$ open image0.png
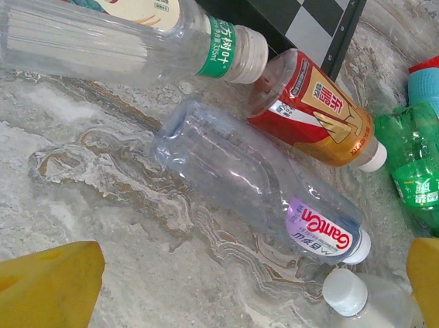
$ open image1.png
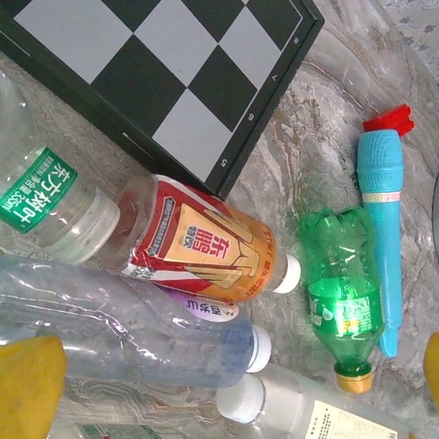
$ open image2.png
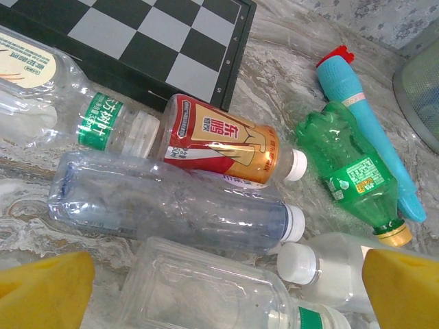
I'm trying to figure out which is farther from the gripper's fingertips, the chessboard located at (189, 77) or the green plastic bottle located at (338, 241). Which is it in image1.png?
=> the green plastic bottle
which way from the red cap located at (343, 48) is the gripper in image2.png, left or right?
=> left
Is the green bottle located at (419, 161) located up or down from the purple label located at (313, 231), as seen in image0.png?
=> up
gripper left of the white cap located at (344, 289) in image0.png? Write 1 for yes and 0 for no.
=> 1
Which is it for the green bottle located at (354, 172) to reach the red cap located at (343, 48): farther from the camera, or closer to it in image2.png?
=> farther
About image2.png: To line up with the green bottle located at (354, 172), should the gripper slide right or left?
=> right
